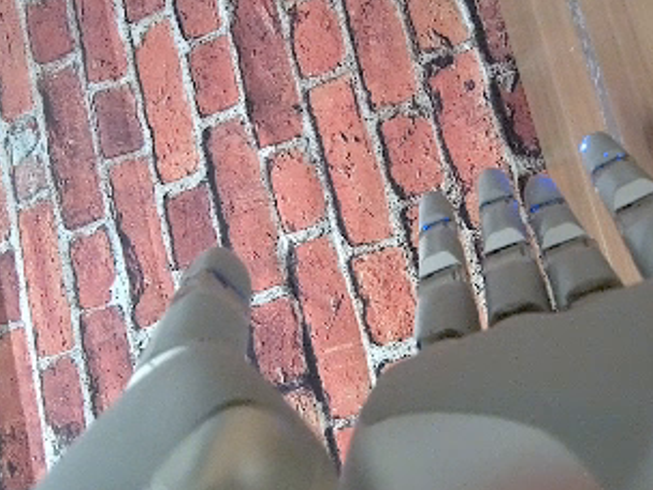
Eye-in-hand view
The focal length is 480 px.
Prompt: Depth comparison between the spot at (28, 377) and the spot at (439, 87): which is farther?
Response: The spot at (28, 377)

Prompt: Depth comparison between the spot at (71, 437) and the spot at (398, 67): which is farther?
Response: The spot at (71, 437)

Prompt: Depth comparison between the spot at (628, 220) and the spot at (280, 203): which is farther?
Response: The spot at (280, 203)

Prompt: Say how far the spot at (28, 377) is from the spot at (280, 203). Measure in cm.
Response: 37.1 cm

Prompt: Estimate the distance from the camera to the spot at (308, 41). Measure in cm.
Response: 55.5 cm

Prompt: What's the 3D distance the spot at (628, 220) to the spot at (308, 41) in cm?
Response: 50.4 cm

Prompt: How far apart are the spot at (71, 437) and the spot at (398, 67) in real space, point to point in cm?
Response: 54.9 cm

